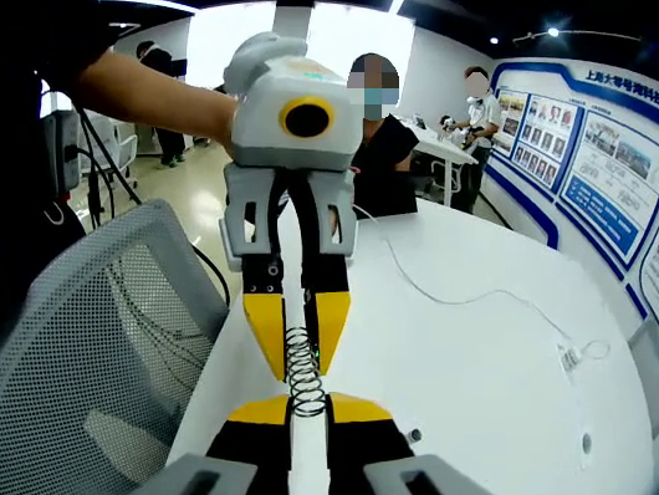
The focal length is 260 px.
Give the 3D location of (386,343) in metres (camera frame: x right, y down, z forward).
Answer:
(0.072, 0.119, 0.307)

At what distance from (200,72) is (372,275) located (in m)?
5.25

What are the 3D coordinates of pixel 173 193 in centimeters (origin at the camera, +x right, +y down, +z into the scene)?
(-146.4, -54.9, 214.4)

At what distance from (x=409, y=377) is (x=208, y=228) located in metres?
1.83

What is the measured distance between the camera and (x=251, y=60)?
116 millimetres

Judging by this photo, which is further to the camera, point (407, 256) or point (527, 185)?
point (527, 185)

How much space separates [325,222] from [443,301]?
0.32 meters

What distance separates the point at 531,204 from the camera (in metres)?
2.42

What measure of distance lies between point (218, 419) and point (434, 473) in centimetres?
22.8

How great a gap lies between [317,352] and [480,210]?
12.205 feet

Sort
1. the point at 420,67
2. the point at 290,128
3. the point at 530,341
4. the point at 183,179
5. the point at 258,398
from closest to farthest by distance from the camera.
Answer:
the point at 290,128 → the point at 258,398 → the point at 530,341 → the point at 183,179 → the point at 420,67

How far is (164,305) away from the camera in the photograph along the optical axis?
0.24 m

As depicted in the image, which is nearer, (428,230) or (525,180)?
(428,230)

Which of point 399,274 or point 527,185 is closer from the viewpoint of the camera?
point 399,274

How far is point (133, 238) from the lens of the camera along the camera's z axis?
20.0cm

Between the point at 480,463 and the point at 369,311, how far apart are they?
252mm

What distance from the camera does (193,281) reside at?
10.57 inches

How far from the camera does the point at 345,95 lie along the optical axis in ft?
0.39

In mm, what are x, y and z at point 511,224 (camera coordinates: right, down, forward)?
(2369, -355, 2811)

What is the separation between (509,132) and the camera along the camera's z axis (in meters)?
2.92

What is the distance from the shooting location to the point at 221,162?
114.63 inches

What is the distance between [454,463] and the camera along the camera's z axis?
7.21 inches

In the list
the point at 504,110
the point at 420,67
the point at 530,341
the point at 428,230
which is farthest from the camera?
the point at 420,67
